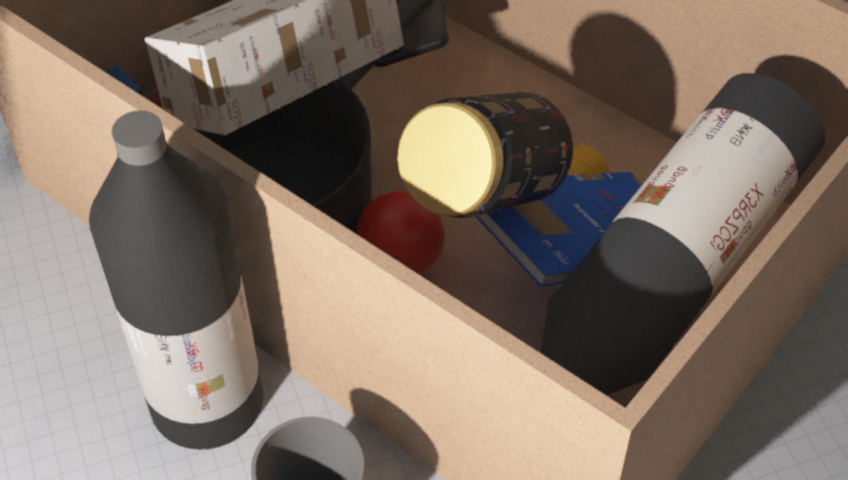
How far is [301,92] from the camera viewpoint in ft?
3.459

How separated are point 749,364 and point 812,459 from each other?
0.087 meters

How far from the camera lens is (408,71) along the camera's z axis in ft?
4.135

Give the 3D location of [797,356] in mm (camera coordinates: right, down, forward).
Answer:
(295, 92, 1071)

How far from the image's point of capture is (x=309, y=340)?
39.49 inches

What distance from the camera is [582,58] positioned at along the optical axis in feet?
3.986

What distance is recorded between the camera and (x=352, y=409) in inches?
40.78

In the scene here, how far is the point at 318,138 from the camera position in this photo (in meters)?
1.195

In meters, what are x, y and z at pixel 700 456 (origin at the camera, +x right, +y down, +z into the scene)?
(0.208, 0.162, 1.018)

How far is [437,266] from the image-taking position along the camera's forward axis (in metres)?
1.123

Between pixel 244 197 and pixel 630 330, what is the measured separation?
275mm

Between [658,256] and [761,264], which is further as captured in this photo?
[658,256]

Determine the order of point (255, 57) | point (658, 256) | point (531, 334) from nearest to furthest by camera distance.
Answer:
point (658, 256) → point (255, 57) → point (531, 334)

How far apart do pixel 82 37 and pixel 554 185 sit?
421mm

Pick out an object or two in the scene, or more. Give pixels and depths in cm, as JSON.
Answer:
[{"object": "bottle", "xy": [681, 233], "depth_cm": 94.1}, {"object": "box", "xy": [264, 56], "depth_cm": 102.0}]

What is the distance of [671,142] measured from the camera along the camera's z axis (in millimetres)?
1205

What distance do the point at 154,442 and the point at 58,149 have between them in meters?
0.249

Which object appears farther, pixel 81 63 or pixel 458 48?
pixel 458 48
